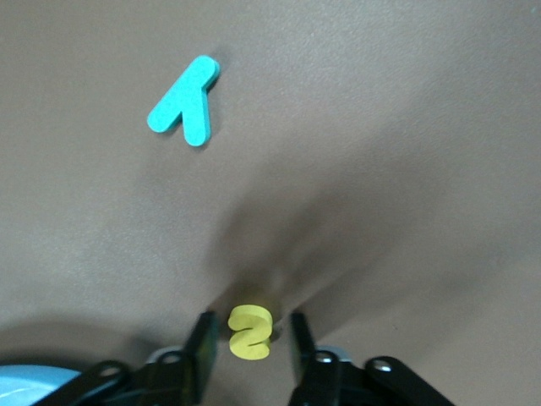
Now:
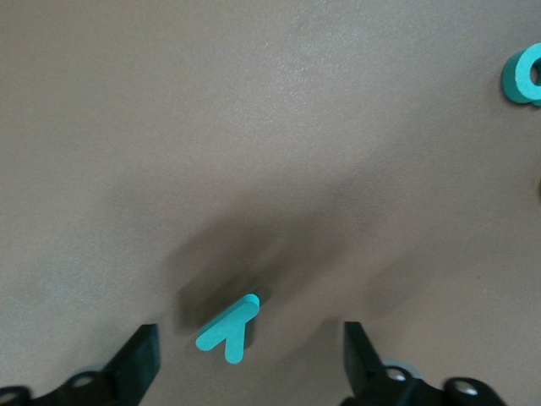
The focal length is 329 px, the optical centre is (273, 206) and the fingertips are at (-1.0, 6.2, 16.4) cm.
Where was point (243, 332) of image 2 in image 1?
[201, 102]
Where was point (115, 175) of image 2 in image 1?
out of view
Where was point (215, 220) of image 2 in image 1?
out of view
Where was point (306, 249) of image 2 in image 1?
out of view
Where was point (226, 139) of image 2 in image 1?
out of view
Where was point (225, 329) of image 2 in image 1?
[179, 99]
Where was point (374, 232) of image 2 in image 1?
out of view
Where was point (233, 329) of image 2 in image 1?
[188, 99]
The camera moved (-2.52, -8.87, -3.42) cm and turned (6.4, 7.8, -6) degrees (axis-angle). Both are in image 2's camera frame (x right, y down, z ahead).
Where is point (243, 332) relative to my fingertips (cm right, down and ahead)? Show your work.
Same point in image 1: (201, 102)
Lens distortion: small
Corrected for the turn = (201, 102) rotated by (-6.4, -7.8, 6) degrees = (165, 129)
Parallax in y = 129 - 332 = -203 px
Pixels from centre = 129 - 206 = -77 px
Depth = (focal length × move down - pixels from centre × move ahead) / parallax = (329 × (-8.87) - (-77) × (-3.42)) / (-203) = (-2918.23 - 263.34) / (-203) = -3181.57 / (-203) = 15.7 cm
Right of the camera = (x - centre x) × depth / focal length = (243 - 273) × 15.7 / 329 = -1.4 cm
Down from the camera = (y - centre y) × depth / focal length = (332 - 206) × 15.7 / 329 = 6.0 cm
From the fingertips = (right, down, depth) - fingertips = (-1.4, 6.0, 15.7) - (-1.0, 6.2, 16.4) = (-0.4, -0.2, -0.7) cm
Between the fingers? yes
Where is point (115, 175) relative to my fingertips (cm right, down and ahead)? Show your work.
Same point in image 1: out of view, so can't triangulate
Estimated depth ≈ 14.8 cm
Right of the camera = (x - centre x) × depth / focal length = (115 - 273) × 14.8 / 329 = -7.1 cm
Down from the camera = (y - centre y) × depth / focal length = (175 - 206) × 14.8 / 329 = -1.4 cm
From the fingertips = (right, down, depth) - fingertips = (-7.1, -1.4, 14.8) - (-1.0, 6.2, 16.4) = (-6.1, -7.6, -1.6) cm
Between the fingers? no
